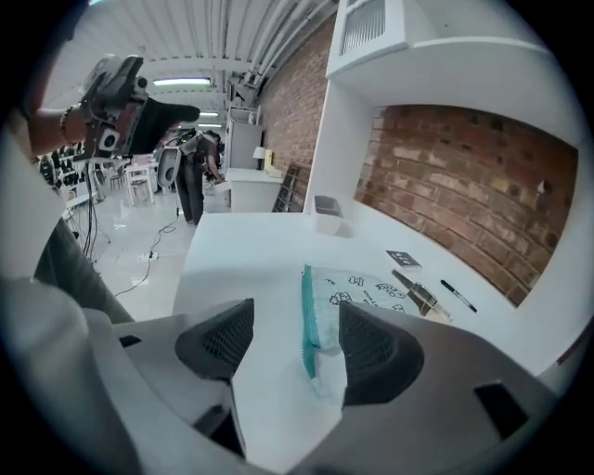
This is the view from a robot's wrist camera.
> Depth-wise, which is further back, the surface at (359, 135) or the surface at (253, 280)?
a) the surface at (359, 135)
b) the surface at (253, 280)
a
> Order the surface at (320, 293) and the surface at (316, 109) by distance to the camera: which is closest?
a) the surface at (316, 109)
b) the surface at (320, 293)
b
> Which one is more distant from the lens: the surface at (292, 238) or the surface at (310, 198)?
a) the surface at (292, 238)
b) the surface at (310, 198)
b
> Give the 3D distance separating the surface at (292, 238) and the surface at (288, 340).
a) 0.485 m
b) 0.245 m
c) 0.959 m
b
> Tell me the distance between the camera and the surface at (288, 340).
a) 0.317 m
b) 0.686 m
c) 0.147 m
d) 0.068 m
c
